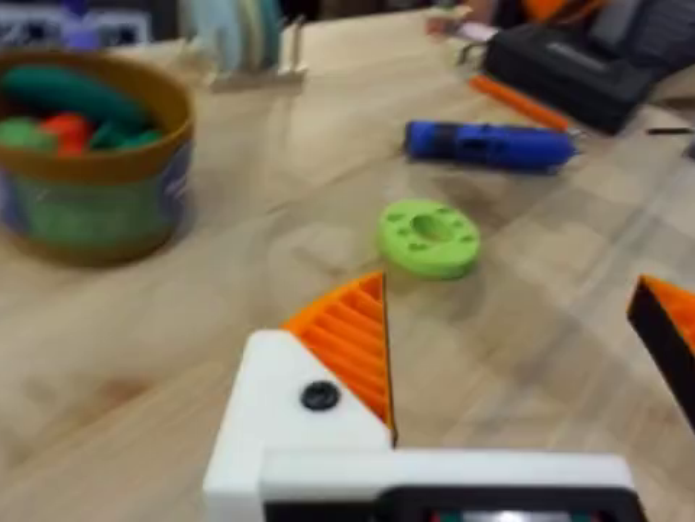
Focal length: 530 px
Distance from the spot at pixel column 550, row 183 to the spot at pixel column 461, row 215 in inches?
7.3
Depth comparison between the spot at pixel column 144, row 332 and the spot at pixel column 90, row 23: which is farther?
spot at pixel column 90, row 23
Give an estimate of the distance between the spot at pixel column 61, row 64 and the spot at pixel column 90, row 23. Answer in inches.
47.7
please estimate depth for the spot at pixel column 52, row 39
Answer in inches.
54.9
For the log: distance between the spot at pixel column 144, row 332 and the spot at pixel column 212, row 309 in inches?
1.8
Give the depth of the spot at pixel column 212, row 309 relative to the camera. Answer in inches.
14.4
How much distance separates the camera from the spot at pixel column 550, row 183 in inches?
23.3
